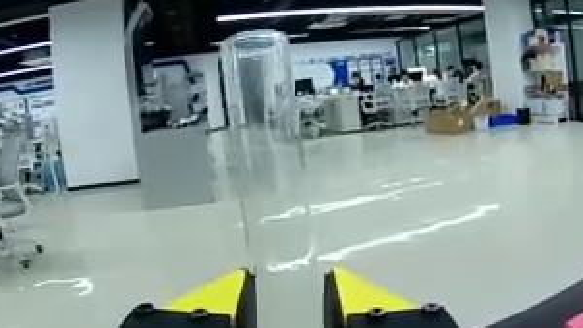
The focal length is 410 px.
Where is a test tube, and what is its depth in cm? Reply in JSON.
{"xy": [263, 114], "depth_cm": 8.8}
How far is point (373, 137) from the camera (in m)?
5.850
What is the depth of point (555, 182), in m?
2.985
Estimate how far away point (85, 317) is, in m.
1.637
